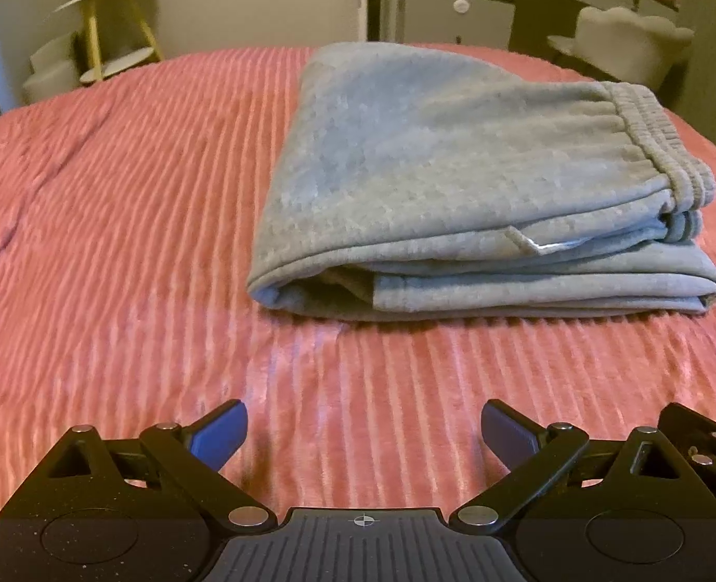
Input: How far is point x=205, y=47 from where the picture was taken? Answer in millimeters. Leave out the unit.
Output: 1530
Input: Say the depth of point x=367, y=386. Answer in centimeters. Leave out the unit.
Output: 19
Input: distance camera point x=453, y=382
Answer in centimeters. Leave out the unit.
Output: 19
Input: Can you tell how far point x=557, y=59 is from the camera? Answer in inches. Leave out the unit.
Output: 47
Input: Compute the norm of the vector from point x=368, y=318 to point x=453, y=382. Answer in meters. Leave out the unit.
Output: 0.06
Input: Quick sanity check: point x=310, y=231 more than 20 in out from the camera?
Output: no
